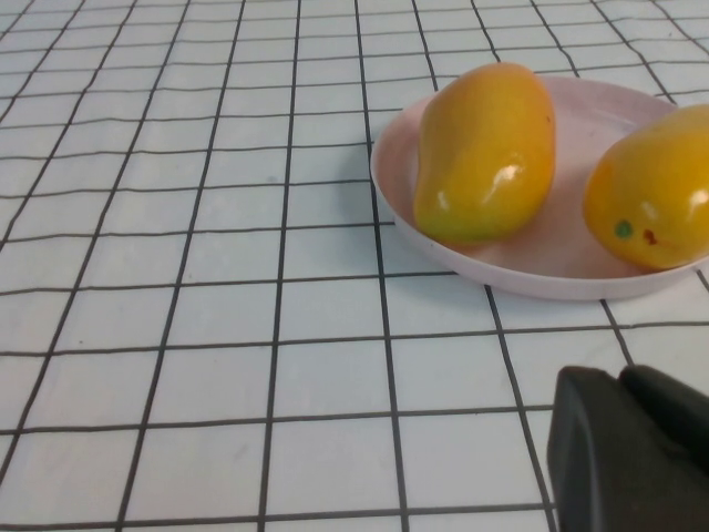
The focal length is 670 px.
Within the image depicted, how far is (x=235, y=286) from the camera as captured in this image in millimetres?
317

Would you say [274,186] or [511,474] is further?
[274,186]

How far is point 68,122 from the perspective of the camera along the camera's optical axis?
1.434ft

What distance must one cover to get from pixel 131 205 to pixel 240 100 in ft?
0.413

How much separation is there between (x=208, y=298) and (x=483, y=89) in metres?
0.165

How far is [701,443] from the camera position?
0.282 ft

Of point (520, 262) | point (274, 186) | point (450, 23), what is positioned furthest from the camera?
point (450, 23)

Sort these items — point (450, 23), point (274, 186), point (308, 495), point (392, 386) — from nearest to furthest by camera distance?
point (308, 495) < point (392, 386) < point (274, 186) < point (450, 23)

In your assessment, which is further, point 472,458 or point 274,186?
point 274,186

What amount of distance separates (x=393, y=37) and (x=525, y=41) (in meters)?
0.099

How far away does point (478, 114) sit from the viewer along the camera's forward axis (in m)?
0.318

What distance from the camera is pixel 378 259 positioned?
0.328 meters

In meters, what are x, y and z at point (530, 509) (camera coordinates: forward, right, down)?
(0.230, 0.061, 0.078)

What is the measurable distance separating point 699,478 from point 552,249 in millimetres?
256

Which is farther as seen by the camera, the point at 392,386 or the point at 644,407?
the point at 392,386

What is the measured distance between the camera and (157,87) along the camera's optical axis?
1.543 feet

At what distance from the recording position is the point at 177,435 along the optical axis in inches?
10.10

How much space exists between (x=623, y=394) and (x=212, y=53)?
0.471 m

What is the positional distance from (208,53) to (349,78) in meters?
0.115

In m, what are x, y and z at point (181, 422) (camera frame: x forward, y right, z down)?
(0.261, -0.065, 0.055)

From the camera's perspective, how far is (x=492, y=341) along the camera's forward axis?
0.940 feet

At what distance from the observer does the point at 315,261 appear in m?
0.329

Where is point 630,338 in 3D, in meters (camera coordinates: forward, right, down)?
(0.286, 0.118, 0.024)
